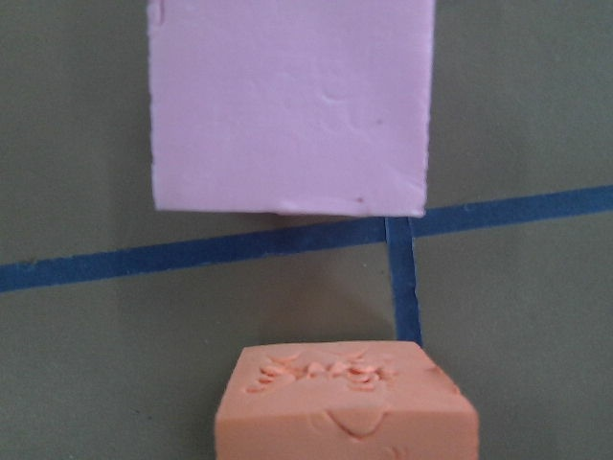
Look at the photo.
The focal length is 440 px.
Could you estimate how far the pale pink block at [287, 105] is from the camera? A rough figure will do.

Approx. 4 in

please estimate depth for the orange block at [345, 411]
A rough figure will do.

Approx. 4 in

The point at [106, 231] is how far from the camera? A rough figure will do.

Approx. 6 in

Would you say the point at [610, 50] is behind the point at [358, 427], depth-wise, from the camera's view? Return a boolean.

True

